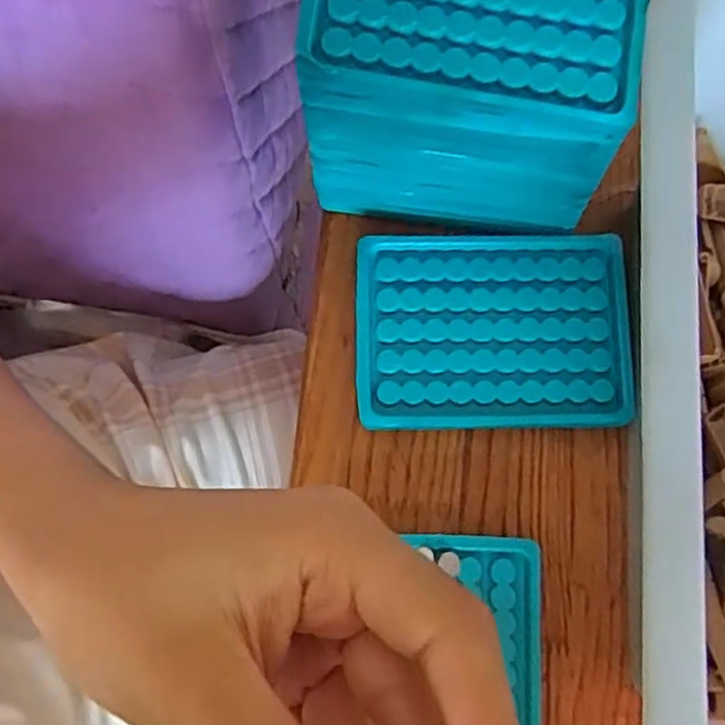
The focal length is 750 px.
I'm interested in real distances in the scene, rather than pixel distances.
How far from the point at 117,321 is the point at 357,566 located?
1.294 feet

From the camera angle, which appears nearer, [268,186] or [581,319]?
[581,319]

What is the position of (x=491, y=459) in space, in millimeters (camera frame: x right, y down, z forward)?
(65, 49, 366)

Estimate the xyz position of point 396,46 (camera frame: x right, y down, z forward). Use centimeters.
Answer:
(1.4, -12.0, 29.5)

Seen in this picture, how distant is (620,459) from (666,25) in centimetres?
19.0

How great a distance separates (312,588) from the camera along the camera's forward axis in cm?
14.4

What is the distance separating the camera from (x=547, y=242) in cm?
37.5

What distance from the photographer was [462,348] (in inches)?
14.37

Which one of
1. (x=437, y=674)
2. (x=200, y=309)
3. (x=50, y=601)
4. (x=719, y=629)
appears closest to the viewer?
(x=437, y=674)

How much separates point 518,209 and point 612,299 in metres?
0.065

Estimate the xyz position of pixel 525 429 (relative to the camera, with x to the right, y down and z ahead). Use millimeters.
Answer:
(81, 33, 362)

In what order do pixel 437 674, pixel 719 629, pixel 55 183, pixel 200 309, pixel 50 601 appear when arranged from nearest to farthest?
1. pixel 437 674
2. pixel 50 601
3. pixel 719 629
4. pixel 55 183
5. pixel 200 309

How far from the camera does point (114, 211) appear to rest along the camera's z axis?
1.271 feet

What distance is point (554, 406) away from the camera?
1.167ft

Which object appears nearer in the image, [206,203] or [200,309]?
[206,203]

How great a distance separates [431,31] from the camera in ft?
0.970

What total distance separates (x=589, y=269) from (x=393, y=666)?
27.3 cm

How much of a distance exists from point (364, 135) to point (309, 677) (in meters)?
0.233

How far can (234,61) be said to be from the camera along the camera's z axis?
0.338 metres

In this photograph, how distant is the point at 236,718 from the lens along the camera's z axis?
13.6 centimetres

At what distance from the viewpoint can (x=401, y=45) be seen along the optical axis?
295mm

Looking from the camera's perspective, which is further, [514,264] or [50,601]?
[514,264]

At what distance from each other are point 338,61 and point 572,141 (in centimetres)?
9.7
